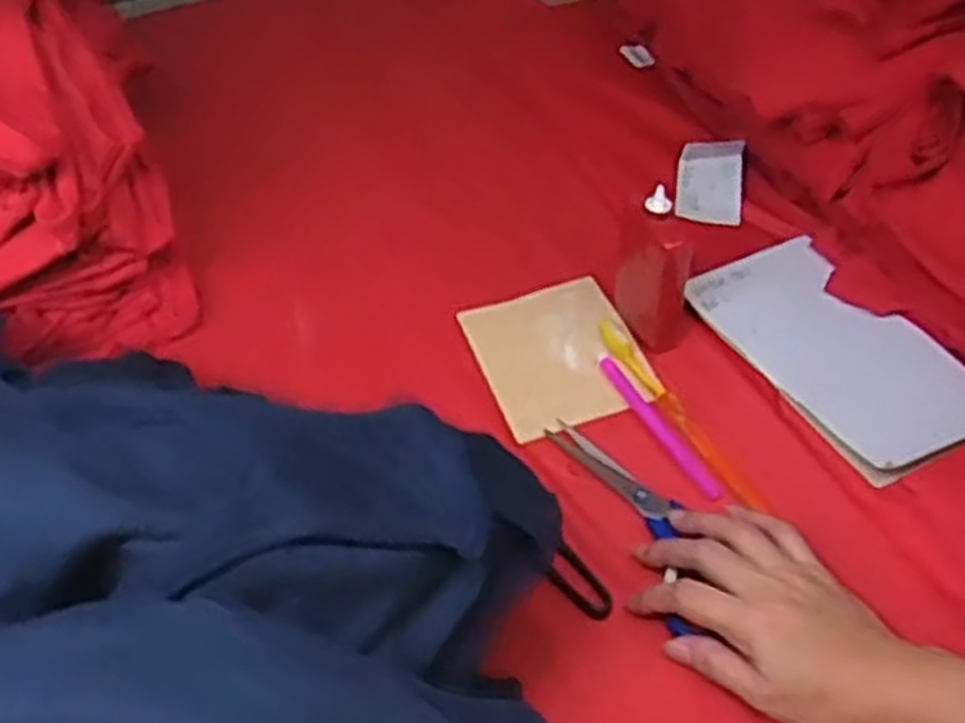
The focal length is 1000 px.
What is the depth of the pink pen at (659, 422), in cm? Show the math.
Opposite edges: (601, 358), (720, 499)
Actual size across the line of sight ~ 11.8 cm
Size in the image = sqrt((720 - 601)**2 + (499 - 358)**2) = 185 px
Distance = focal length * actual size / size in the image = 1000 * 11.8 / 185 = 63.8 cm
